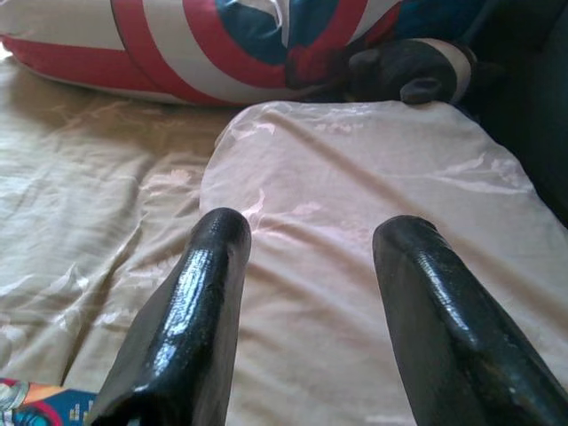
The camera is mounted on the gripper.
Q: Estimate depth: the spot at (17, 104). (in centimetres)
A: 59
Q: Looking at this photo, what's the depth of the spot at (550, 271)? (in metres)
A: 0.31
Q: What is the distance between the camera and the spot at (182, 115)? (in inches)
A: 25
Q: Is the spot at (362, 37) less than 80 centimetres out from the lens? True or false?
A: true
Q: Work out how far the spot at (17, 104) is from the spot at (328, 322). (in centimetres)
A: 63
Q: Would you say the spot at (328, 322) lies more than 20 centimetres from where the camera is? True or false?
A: true
